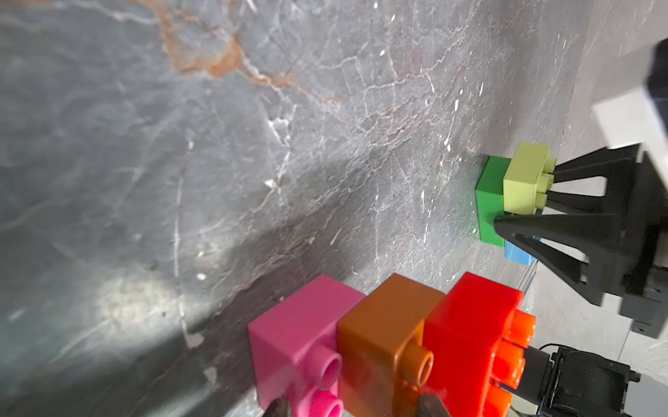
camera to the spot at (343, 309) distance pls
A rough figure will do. 10 cm.
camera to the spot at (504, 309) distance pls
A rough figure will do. 10 cm.
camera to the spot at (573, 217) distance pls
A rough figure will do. 19 cm.
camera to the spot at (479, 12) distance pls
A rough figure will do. 17 cm.
